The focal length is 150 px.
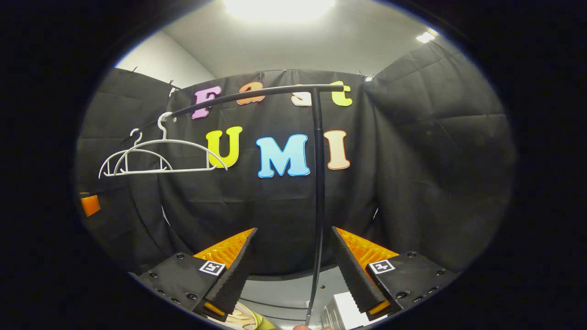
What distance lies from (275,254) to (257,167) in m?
0.866

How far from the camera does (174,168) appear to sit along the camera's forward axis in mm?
956

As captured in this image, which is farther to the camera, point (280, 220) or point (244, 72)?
point (244, 72)

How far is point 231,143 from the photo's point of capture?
983 millimetres

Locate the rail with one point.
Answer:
(257, 93)

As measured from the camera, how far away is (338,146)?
104.4cm

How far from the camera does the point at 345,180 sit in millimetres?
1084

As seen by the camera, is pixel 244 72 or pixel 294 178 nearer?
pixel 294 178

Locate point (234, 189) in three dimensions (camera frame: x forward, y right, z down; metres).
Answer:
(1.004, -0.445, 0.176)

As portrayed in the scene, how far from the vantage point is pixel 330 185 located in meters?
1.069

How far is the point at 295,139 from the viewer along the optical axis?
3.343ft

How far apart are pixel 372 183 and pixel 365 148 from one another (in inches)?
12.35

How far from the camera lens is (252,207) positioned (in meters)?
1.024

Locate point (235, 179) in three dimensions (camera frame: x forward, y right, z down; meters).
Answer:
(1.002, -0.434, 0.094)

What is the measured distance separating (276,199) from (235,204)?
1.055 feet

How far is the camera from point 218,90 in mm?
946

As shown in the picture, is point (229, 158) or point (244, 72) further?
point (244, 72)

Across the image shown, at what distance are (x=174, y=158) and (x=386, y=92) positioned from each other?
1.781 meters
